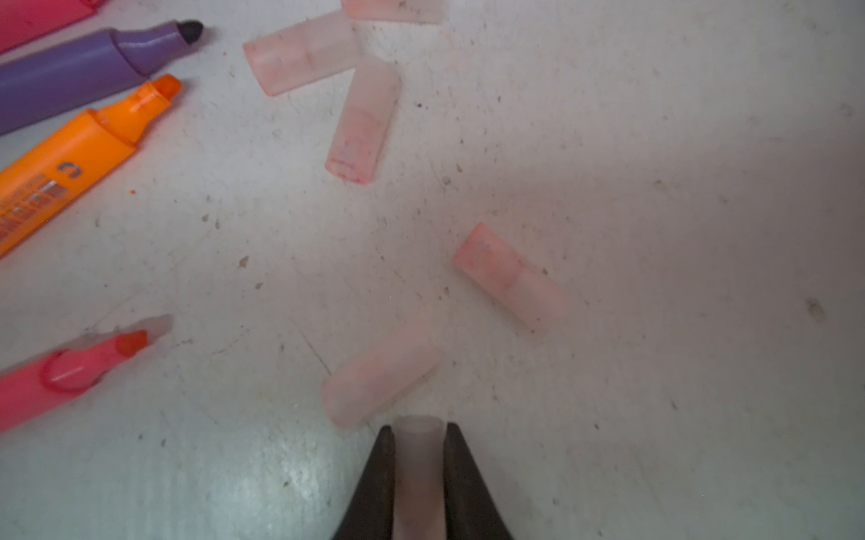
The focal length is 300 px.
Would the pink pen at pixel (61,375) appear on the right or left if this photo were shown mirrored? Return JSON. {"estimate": "right"}
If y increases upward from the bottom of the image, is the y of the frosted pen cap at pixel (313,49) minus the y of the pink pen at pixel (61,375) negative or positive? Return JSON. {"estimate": "positive"}
